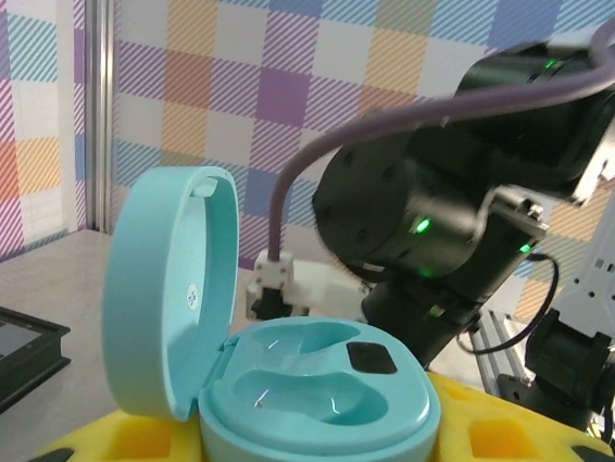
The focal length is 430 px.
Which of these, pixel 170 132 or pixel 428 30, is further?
pixel 170 132

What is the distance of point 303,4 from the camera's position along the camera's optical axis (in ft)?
2.280

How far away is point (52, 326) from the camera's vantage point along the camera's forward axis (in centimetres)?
44.2

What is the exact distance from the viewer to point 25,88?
658 mm

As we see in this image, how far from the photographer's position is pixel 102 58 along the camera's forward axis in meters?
0.760

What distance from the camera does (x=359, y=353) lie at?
0.080 metres

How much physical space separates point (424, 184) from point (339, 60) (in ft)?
1.956

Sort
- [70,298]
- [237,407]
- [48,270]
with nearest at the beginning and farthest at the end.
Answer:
1. [237,407]
2. [70,298]
3. [48,270]

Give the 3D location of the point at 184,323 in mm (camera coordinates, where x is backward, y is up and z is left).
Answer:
(-83, -18, 24)

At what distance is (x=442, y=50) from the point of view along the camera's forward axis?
67.2 cm

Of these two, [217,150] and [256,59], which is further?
[217,150]

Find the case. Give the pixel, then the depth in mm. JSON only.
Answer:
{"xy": [317, 398], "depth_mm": 71}

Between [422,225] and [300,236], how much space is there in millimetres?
634

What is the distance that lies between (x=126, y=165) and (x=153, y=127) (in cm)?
9.9

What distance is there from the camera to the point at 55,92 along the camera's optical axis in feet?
2.352

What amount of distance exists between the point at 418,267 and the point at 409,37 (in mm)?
596

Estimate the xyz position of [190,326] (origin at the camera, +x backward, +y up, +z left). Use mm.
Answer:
(-87, -19, 24)

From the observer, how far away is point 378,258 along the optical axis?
17.7cm
